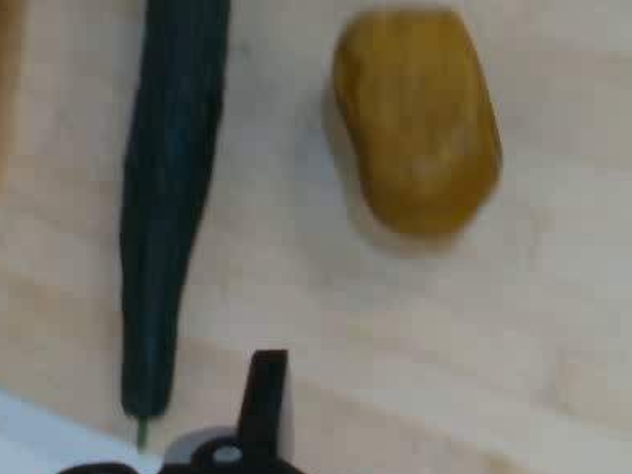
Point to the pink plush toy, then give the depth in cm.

I can't answer that: there isn't a pink plush toy in the photo.

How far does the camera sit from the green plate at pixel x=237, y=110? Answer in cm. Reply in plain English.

I'd need a view that shows the green plate, and this one doesn't.

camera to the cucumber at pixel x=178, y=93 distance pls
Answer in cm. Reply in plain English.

The distance from the camera to the cucumber at pixel x=178, y=93 is 38 centimeters.

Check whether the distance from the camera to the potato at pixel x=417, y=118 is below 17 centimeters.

no

